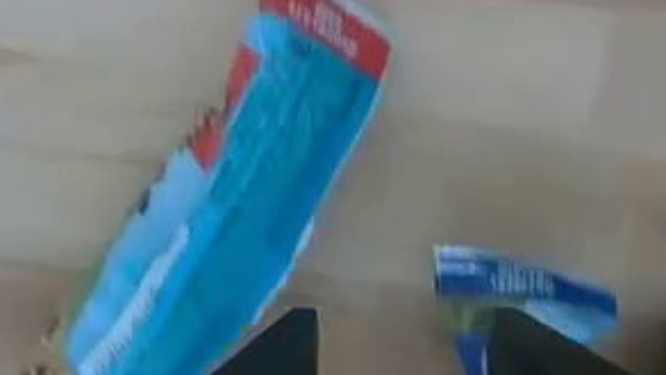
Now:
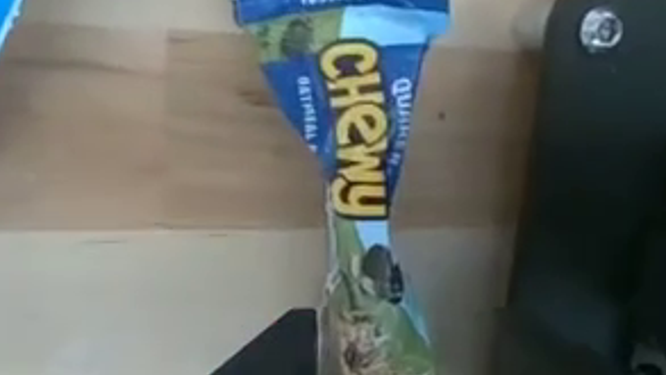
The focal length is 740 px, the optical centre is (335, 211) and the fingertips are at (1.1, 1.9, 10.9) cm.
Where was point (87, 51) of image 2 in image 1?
[317, 291]
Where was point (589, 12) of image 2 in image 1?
out of view
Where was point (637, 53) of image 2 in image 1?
out of view
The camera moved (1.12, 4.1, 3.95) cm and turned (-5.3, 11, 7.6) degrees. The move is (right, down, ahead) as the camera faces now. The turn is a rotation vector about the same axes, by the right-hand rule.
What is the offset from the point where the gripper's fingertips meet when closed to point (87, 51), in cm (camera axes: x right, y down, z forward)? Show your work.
Match in image 1: (317, 291)
Lens distortion: small
Without the rotation = (317, 291) rotated by (5.3, -11, -7.6) degrees = (180, 234)
Disparity in y = 234 − 51 = 183 px
Pixels from centre = 234 − 211 = 23 px
Depth = (focal length × move down − pixels from centre × move ahead) / disparity = (740 × 4.1 − 23 × 3.95) / 183 = (3034 − 90.85) / 183 = 2943.15 / 183 = 16.1 cm
Right of the camera = (x − centre x) × depth / focal length = (87 − 335) × 16.1 / 740 = -5.4 cm
Down from the camera = (y − centre y) × depth / focal length = (51 − 211) × 16.1 / 740 = -3.5 cm
From the fingertips = (right, down, depth) − fingertips = (-5.4, -3.5, 16.1) − (1.1, 1.9, 10.9) = (-6.5, -5.4, 5.2) cm
Would the fingertips close on that exact spot? no
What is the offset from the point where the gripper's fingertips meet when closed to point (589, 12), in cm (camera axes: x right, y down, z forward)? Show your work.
Match in image 1: out of view, so can't triangulate
Estimated depth ≈ 15.4 cm
Right of the camera = (x − centre x) × depth / focal length = (589 − 335) × 15.4 / 740 = 5.3 cm
Down from the camera = (y − centre y) × depth / focal length = (12 − 211) × 15.4 / 740 = -4.1 cm
From the fingertips = (right, down, depth) − fingertips = (5.3, -4.1, 15.4) − (1.1, 1.9, 10.9) = (4.2, -6.0, 4.5) cm
Would the fingertips close on that exact spot? no
